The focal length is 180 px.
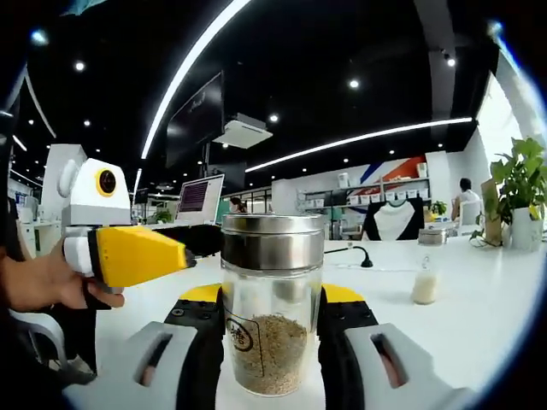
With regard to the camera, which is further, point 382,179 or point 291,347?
point 382,179

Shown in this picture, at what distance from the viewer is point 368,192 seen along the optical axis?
4610 millimetres

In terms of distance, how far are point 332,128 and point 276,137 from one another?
1.33m

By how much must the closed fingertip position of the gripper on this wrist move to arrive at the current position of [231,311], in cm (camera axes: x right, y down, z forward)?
(-3.2, -0.1, -4.8)

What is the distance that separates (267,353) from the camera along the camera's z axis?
73 millimetres

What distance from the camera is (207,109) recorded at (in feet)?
2.31

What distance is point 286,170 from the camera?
18.929 ft

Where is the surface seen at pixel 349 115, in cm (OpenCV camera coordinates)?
(155.6, -179.9, 309.2)

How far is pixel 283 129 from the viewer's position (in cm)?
374.9

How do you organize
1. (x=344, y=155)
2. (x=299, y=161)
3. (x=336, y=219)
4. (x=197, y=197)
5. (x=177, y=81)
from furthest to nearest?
1. (x=299, y=161)
2. (x=344, y=155)
3. (x=336, y=219)
4. (x=177, y=81)
5. (x=197, y=197)

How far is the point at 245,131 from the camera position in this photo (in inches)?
120.69

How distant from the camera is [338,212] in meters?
3.68

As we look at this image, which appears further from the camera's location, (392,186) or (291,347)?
(392,186)

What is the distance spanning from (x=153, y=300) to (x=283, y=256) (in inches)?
12.41

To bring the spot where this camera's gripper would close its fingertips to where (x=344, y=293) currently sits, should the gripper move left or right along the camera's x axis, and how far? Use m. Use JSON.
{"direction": "right", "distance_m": 0.029}

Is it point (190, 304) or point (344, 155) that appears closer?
point (190, 304)

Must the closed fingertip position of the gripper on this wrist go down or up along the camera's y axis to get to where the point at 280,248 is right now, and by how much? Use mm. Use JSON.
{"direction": "up", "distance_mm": 37}

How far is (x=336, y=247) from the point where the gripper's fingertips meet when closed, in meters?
0.79

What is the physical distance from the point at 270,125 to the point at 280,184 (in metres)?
2.62

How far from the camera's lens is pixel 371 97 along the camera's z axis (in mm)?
2427

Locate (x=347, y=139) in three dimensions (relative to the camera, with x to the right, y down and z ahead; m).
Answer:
(1.621, -1.402, 3.471)

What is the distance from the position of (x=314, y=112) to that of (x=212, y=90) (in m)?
2.94

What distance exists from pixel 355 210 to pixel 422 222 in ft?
14.31

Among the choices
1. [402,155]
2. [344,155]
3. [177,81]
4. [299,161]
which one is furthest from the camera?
[299,161]

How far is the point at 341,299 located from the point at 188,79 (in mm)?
3126

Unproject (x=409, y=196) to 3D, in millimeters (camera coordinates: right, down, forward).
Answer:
(3541, -203, 3654)

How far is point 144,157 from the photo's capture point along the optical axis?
3.87 metres
